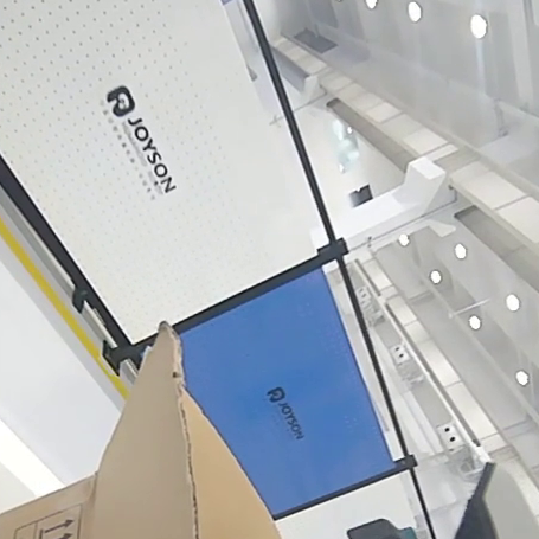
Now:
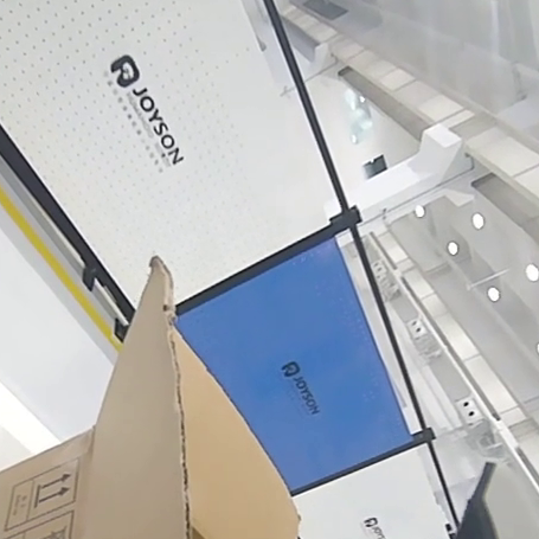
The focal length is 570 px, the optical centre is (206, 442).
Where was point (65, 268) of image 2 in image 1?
[55, 289]
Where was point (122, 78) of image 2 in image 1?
[118, 108]
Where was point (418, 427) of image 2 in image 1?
[400, 453]
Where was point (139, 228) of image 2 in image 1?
[130, 252]
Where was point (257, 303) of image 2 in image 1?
[244, 329]
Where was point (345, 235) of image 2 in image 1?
[331, 264]
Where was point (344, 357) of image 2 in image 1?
[328, 383]
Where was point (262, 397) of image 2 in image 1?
[247, 421]
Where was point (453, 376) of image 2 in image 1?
[434, 401]
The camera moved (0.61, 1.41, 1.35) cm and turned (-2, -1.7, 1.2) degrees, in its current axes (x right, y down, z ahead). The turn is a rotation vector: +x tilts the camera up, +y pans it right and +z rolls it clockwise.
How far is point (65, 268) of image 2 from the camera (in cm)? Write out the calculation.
In image 1: (55, 289)
Lens distortion: small
Without the rotation = (55, 289) rotated by (2, 1.7, -1.2) degrees = (68, 272)
Disparity in y = 272 - 268 = 4 px, too small to triangulate
Depth by eye ≈ 235.3 cm
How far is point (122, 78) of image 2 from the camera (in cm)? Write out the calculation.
In image 1: (118, 108)
Lens distortion: too large to triangulate
Depth by eye ≈ 190.2 cm
